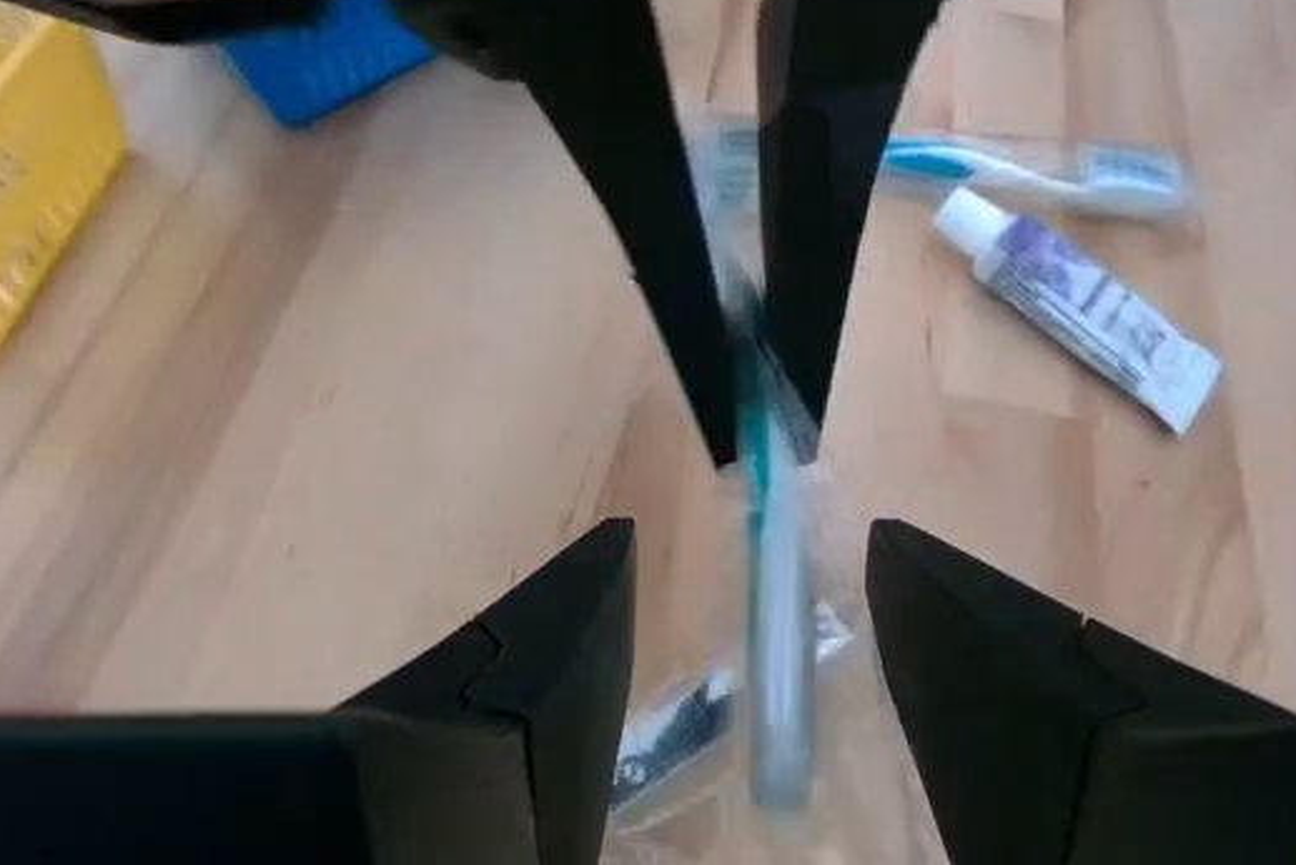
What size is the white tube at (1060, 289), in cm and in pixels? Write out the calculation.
Physical span: about 10.2 cm
Edges: (948, 201), (1205, 402)
Span in pixels = sqrt((1205 - 948)^2 + (402 - 201)^2) = 326 px
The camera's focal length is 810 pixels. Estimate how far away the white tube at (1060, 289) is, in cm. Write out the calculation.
Depth = focal length * physical span / span in pixels = 810 * 10.2 / 326 = 25.3 cm
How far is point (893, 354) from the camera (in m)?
0.26
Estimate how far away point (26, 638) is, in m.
0.20
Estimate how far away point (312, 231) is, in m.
0.26
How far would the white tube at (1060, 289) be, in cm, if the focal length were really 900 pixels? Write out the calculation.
Depth = focal length * physical span / span in pixels = 900 * 10.2 / 326 = 28.2 cm
